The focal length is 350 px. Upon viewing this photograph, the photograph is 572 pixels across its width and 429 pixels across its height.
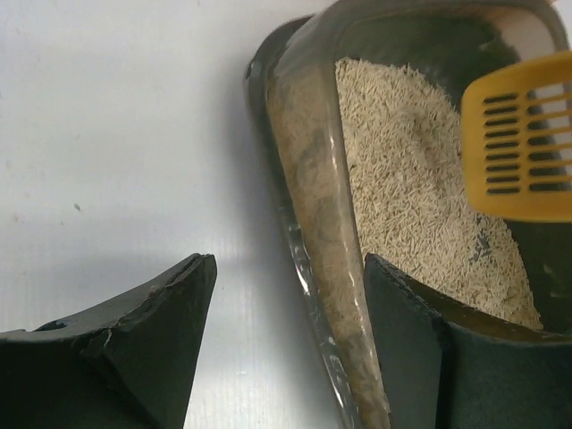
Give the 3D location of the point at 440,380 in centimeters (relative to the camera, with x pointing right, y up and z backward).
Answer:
(3.2, -3.4, -7.2)

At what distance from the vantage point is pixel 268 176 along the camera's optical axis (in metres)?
0.210

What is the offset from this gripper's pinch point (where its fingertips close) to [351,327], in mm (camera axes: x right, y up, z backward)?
(36, -42, -42)

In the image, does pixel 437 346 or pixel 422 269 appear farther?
pixel 422 269

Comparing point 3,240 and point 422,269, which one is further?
point 422,269

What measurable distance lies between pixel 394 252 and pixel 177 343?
217 millimetres

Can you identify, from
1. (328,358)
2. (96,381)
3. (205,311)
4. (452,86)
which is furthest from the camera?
(452,86)

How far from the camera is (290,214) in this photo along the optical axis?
20.5 centimetres

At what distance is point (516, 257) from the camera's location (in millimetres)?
324

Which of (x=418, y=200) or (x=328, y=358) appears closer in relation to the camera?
(x=328, y=358)

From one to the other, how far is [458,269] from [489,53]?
0.186 meters

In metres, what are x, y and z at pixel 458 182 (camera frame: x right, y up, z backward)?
(0.161, 0.033, -0.326)

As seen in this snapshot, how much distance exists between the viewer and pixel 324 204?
192 millimetres

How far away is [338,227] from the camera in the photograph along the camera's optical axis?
7.46 inches

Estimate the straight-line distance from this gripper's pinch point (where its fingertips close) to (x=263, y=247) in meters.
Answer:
0.118

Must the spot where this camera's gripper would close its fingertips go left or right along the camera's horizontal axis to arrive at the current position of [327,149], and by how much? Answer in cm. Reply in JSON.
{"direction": "right", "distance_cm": 2.2}

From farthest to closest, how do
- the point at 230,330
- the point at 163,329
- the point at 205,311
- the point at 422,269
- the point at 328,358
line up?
the point at 422,269, the point at 230,330, the point at 328,358, the point at 205,311, the point at 163,329

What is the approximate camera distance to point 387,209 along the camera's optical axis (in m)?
0.292

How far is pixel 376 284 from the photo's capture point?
0.411ft

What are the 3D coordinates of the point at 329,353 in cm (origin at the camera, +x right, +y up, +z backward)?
(2.4, -7.6, -19.7)

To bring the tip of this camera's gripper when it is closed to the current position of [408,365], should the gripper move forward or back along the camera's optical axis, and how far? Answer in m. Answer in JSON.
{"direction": "back", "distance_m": 0.058}

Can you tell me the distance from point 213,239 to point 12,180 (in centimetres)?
13.2

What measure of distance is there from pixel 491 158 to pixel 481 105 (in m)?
0.040

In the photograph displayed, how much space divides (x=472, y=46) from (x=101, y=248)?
329mm

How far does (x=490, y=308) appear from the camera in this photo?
0.974 ft

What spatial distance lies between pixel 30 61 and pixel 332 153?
0.699ft

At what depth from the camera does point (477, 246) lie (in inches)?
12.68
